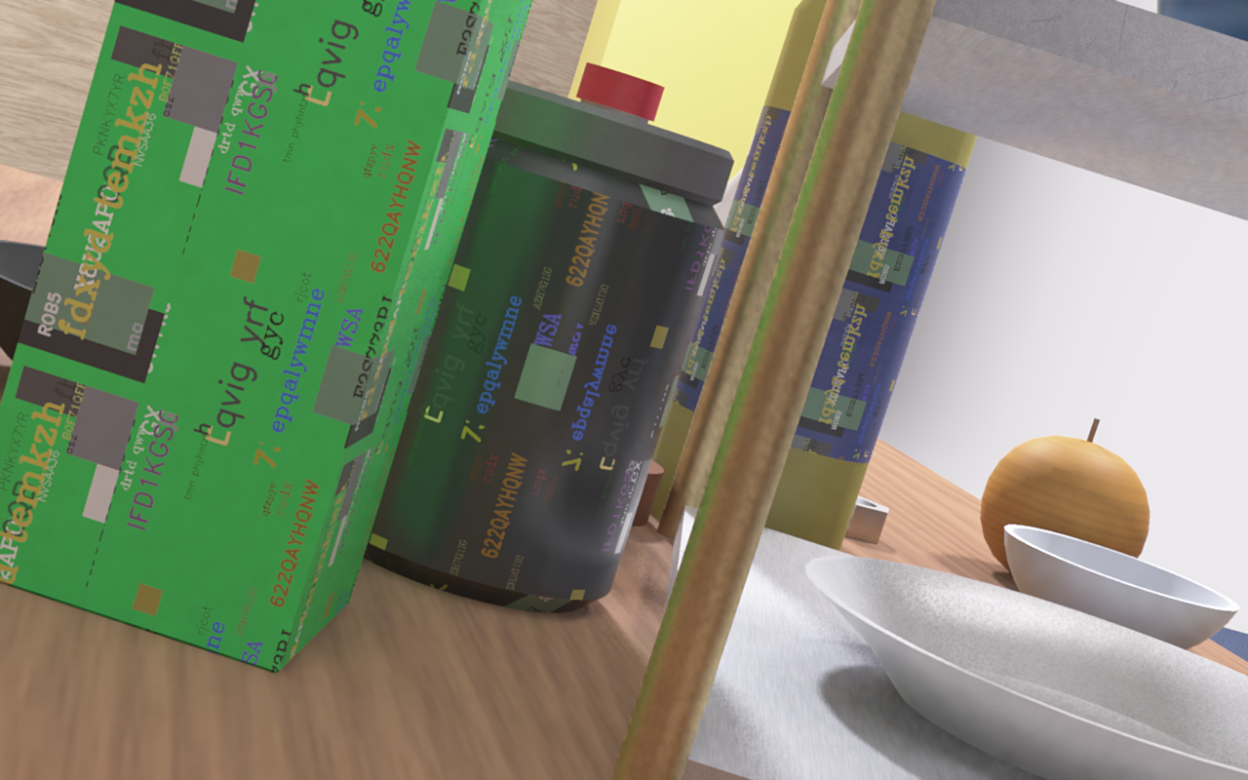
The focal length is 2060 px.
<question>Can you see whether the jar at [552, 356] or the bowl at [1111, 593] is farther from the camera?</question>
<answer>The bowl.</answer>
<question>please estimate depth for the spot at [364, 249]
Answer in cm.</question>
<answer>Approx. 40.0 centimetres.</answer>
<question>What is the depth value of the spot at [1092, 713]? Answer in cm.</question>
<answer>Approx. 54.1 centimetres.</answer>
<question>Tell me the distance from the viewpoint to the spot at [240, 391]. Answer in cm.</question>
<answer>Approx. 40.4 centimetres.</answer>
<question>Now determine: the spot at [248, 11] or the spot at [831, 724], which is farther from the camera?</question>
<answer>The spot at [831, 724].</answer>
